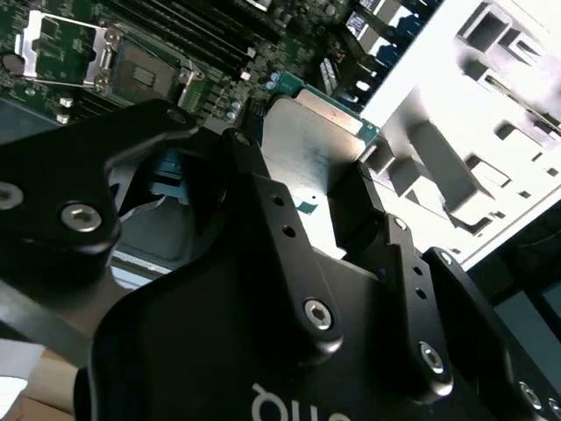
the cpu near (311, 145) z distance from camera: 14.8 centimeters
nearest to cam (pixel (110, 203)|pixel (529, 165)): Pixel (110, 203)
camera distance the socket near (144, 71) minus pixel (490, 30): 4.7 centimeters
pixel (423, 224) distance to camera: 48.1 centimeters
pixel (315, 55) depth (from camera): 33.6 centimeters
measured depth of pixel (369, 389): 6.8 centimeters
camera depth of pixel (462, 177): 29.8 centimeters
